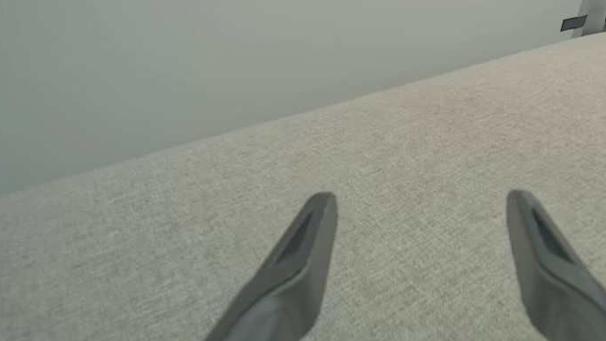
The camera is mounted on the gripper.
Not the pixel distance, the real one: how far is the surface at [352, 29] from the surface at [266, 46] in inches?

4.0 inches

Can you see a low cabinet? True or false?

false

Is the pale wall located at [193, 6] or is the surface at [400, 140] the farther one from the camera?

the pale wall located at [193, 6]

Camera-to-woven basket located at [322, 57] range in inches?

no woven basket visible

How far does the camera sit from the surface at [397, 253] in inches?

6.2 inches

